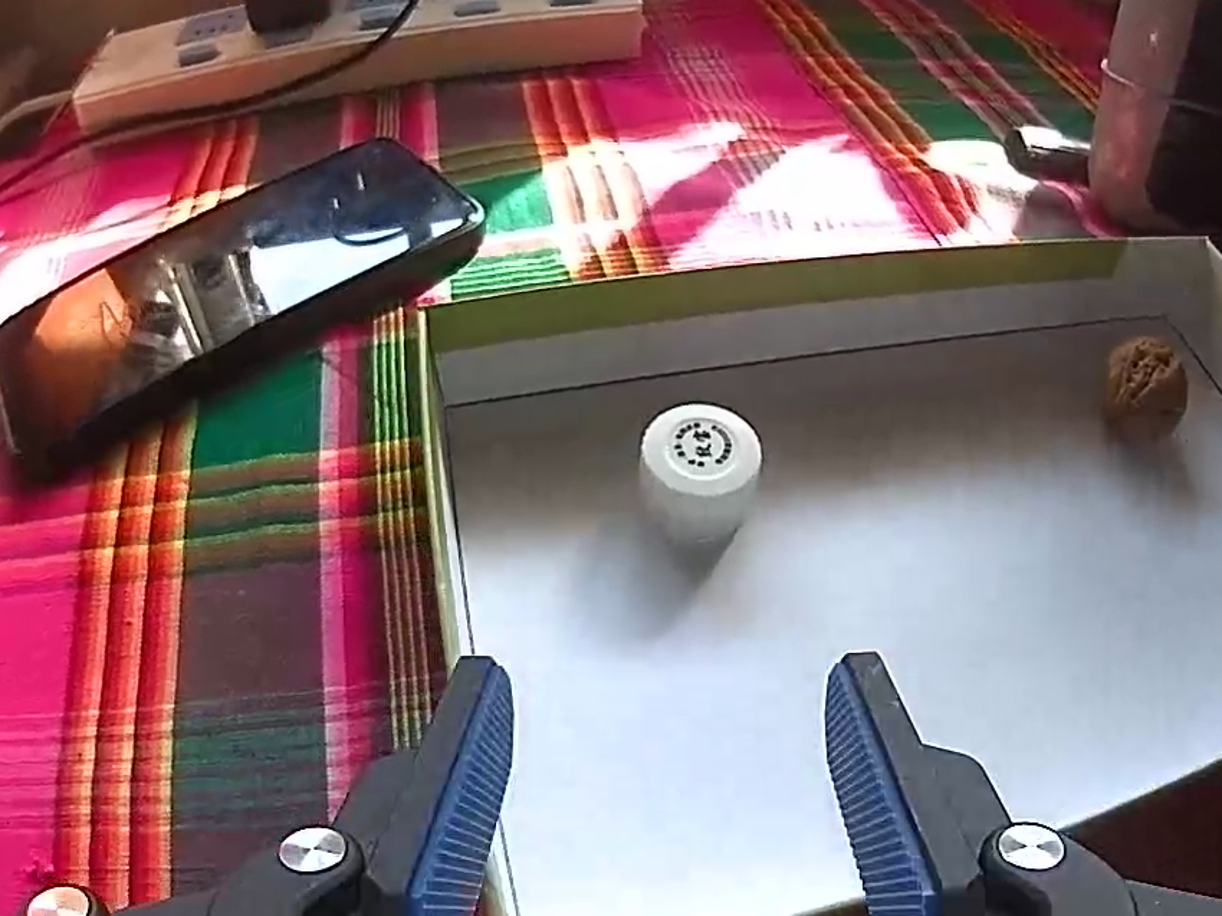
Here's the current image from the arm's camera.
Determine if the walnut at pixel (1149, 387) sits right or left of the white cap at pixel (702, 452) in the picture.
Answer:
Right.
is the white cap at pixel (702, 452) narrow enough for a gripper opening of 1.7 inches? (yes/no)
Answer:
Yes.
